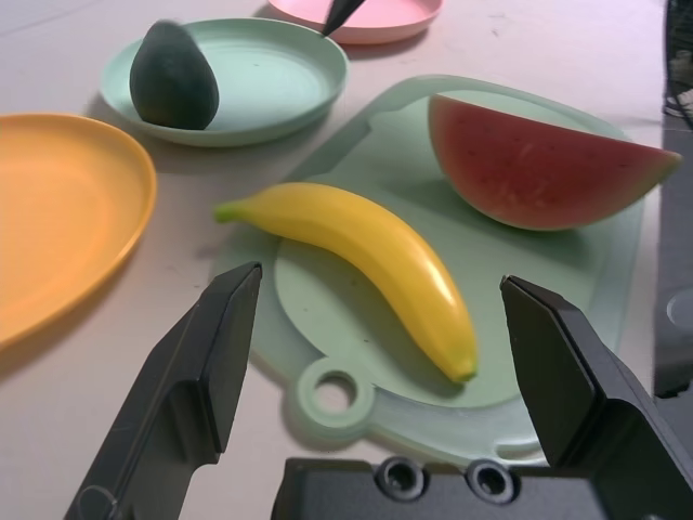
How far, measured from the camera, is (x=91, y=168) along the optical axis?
0.287 m

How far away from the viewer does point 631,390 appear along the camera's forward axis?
0.256ft

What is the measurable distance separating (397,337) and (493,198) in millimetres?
105

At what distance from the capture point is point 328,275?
0.769 feet

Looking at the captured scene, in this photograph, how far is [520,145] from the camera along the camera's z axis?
23.3cm

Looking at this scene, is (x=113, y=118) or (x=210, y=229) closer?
(x=210, y=229)

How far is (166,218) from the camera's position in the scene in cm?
26.4

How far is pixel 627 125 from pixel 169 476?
0.411 meters

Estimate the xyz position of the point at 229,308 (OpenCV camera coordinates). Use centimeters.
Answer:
(-2.7, 1.0, 9.8)

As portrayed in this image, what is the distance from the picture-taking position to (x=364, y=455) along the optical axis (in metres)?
0.175

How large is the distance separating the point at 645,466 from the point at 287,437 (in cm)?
13.7

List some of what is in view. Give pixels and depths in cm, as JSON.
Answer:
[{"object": "banana", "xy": [357, 244], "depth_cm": 21.7}]

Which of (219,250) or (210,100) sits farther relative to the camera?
(210,100)

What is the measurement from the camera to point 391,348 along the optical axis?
0.206 meters

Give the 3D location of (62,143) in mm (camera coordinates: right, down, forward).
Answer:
(-199, -83, 297)

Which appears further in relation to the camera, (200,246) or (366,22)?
(366,22)

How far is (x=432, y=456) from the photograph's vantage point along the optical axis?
17.4 centimetres

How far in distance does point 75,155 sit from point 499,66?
37.9cm
